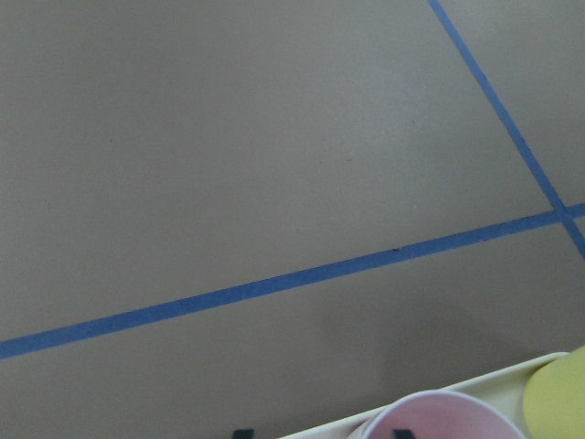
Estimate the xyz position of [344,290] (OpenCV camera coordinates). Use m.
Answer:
(0.033, 0.044, 0.271)

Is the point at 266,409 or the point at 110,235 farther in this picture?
the point at 110,235

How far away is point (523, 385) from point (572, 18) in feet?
1.21

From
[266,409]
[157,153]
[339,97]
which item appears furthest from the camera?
[339,97]

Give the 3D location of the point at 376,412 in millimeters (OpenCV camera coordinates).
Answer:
(46, 105, 233)

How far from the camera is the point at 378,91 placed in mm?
349

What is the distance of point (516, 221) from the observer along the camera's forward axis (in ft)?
1.00

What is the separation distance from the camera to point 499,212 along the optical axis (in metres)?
0.31

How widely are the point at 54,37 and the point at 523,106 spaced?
0.39m

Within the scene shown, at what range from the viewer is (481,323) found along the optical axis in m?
0.27

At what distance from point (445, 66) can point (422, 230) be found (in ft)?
0.54

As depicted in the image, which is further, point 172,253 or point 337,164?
point 337,164

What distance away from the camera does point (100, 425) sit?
0.739ft

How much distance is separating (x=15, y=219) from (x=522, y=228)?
0.34 m

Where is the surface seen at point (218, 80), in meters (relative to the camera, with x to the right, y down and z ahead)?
(-0.060, -0.112, 0.339)

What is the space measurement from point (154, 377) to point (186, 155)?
0.15m

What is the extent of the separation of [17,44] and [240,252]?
0.25 m

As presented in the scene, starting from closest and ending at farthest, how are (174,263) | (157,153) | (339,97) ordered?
(174,263), (157,153), (339,97)

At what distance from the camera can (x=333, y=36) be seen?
37.4 cm

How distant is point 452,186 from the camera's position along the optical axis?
0.31 meters

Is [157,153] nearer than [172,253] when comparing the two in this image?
No

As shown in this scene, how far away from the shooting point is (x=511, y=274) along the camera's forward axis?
28.6 centimetres

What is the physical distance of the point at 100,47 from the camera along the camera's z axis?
34.4 centimetres
